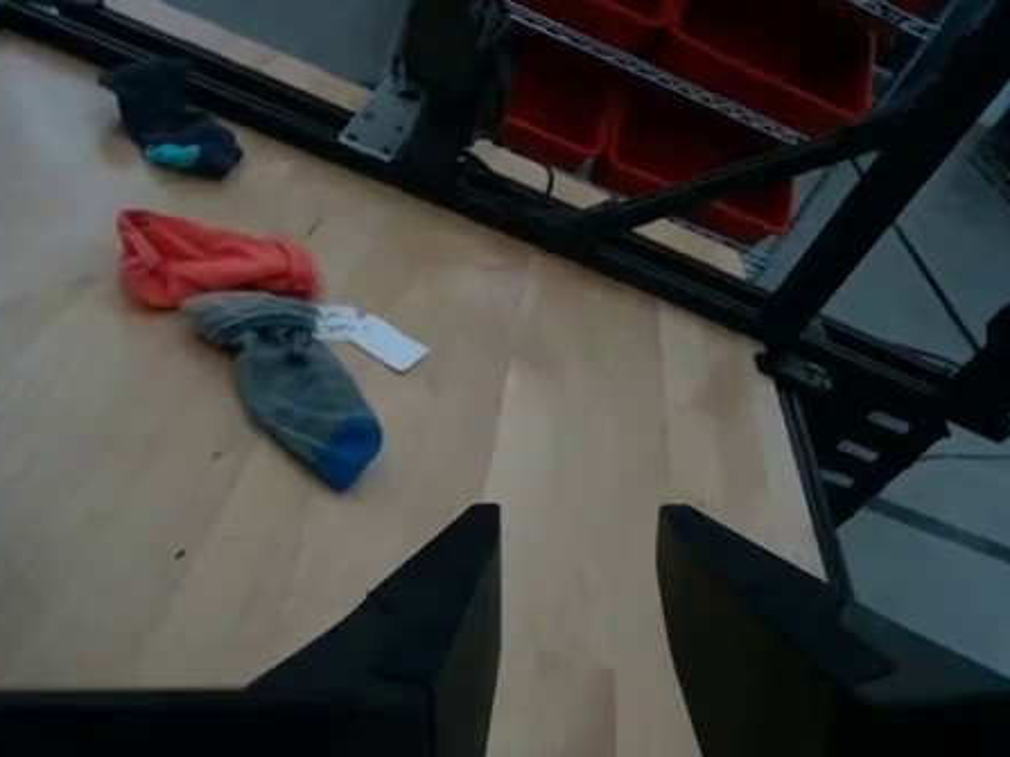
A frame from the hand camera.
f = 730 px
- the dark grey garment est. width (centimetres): 6
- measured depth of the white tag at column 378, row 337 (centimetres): 49
